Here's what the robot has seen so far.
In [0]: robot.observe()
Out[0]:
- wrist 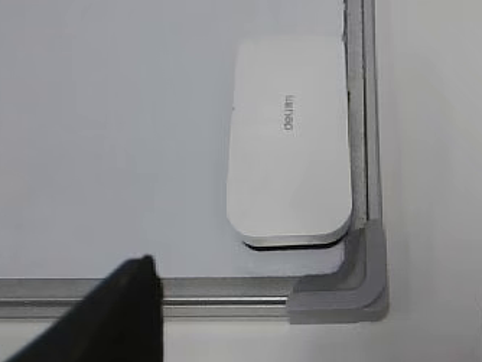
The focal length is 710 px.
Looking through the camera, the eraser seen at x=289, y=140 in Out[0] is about 37.3 centimetres away.
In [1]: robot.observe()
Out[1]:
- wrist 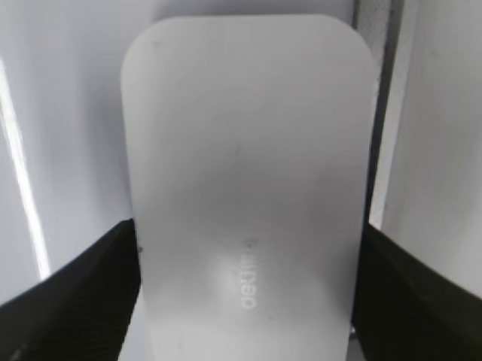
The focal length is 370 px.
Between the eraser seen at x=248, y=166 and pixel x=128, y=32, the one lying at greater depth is pixel x=128, y=32.
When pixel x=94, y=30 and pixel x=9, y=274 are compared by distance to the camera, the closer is pixel x=94, y=30.
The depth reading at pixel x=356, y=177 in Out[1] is 9.7 centimetres.
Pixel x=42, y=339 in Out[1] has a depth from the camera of 6.2 centimetres.
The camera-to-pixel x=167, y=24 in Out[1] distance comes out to 8.9 centimetres.
